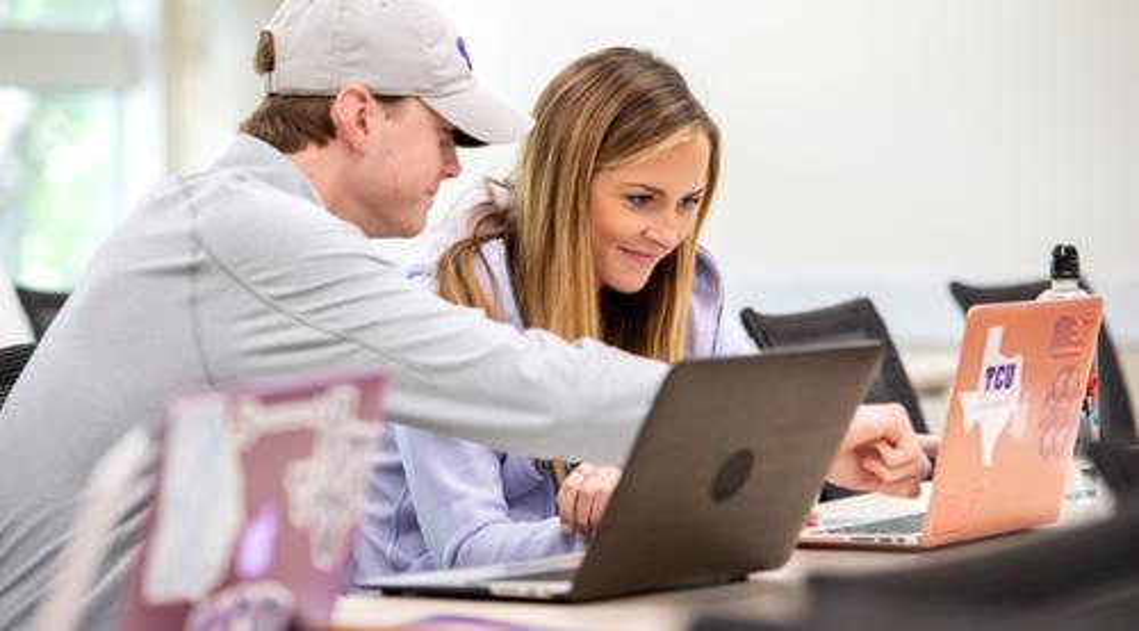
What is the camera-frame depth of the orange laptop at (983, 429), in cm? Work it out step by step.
Opposite edges: (800, 541), (1101, 298)
Real size across the line of sight ≈ 44.8 cm
Size in the image = √((1101 − 800)² + (541 − 298)²) = 387 px
Focal length ≈ 3330 px
Depth = focal length × real size / size in the image = 3330 × 44.8 / 387 = 385.5 cm
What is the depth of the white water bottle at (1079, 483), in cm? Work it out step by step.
Opposite edges: (1055, 245), (1094, 499)
Real size across the line of sight ≈ 37.8 cm
Size in the image = √((1094 − 1055)² + (499 − 245)²) = 257 px
Depth = focal length × real size / size in the image = 3330 × 37.8 / 257 = 489.8 cm
